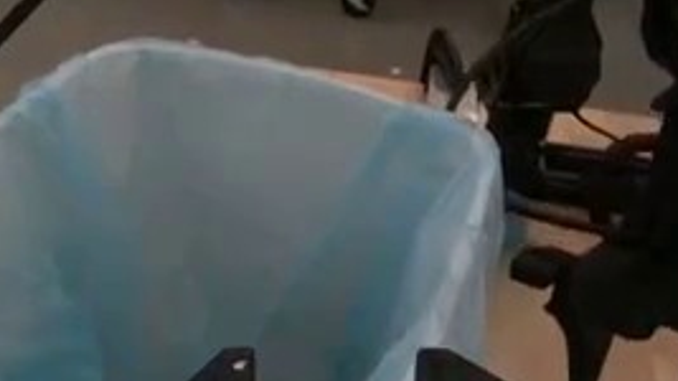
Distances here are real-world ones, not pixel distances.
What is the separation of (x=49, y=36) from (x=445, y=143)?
8.515ft

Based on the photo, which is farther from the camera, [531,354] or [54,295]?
[531,354]

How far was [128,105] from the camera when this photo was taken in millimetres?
350

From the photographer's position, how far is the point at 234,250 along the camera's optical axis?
37.7 centimetres

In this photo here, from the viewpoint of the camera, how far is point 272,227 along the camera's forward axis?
36.9 centimetres

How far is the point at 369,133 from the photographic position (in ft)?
1.13

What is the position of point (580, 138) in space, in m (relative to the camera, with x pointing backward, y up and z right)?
(-0.868, 0.052, 0.244)

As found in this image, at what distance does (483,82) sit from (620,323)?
384mm

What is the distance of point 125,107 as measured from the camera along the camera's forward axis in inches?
13.77

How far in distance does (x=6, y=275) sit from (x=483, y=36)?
2713 millimetres

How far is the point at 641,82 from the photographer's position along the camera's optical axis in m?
2.70

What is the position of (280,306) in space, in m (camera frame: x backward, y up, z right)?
(-0.388, -0.055, -0.028)

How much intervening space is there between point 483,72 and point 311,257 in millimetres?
445

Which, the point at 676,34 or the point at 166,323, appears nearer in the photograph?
the point at 166,323

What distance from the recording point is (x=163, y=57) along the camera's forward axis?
35.1 centimetres

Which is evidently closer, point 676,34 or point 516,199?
point 676,34

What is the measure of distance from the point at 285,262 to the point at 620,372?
353mm

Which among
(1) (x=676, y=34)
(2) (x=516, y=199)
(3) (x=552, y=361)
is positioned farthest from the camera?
(2) (x=516, y=199)

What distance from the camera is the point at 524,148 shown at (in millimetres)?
779

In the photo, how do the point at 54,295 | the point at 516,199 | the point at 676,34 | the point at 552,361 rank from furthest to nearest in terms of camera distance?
the point at 516,199, the point at 552,361, the point at 676,34, the point at 54,295

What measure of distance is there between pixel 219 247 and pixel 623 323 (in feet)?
0.74

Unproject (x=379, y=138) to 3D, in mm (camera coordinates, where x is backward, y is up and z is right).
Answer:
(-342, 21, 16)

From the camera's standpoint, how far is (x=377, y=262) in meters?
0.36
